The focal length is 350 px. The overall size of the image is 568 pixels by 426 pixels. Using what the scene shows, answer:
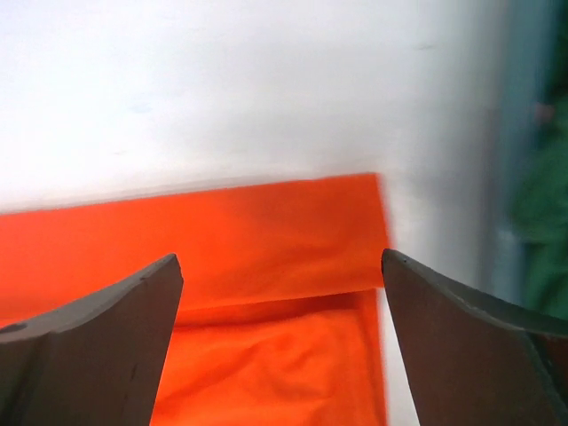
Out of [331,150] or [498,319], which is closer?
[498,319]

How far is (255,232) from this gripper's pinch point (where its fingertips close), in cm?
10.8

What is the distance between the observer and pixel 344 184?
0.800ft

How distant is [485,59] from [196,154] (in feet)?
0.682

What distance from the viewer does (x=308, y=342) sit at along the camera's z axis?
25.4 centimetres

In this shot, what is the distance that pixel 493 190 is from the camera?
0.756ft

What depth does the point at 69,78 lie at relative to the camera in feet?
0.874

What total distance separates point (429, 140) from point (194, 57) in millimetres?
177

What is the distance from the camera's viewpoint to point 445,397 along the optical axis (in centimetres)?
9.2

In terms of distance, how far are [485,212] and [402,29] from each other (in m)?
0.135

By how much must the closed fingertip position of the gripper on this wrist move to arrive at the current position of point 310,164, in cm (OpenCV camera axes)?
(1.9, -5.5, 9.7)

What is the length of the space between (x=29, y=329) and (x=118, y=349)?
25 mm

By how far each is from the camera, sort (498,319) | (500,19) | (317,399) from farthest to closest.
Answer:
(317,399) → (500,19) → (498,319)

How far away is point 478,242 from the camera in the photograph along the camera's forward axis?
0.772 feet

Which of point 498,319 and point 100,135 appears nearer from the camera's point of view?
point 498,319

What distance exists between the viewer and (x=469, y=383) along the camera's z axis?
0.080 metres

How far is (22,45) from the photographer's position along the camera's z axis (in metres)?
0.269

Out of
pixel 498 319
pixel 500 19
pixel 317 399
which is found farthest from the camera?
pixel 317 399

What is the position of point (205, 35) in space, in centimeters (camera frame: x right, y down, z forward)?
(-5.7, -13.2, 24.8)

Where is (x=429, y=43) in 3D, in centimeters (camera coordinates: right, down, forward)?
(9.6, -11.6, 22.8)

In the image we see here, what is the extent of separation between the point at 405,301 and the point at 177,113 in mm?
211

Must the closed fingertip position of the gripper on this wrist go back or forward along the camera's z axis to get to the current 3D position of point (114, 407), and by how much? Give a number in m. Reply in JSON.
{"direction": "back", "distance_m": 0.059}

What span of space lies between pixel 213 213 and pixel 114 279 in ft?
0.324

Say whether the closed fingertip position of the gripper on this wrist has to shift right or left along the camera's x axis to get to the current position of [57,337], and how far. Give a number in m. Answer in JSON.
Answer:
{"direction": "left", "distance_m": 0.044}

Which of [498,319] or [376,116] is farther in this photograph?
[376,116]

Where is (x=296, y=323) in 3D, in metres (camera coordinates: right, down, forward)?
(0.009, 0.078, 0.254)

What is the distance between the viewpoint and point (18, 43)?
0.270m
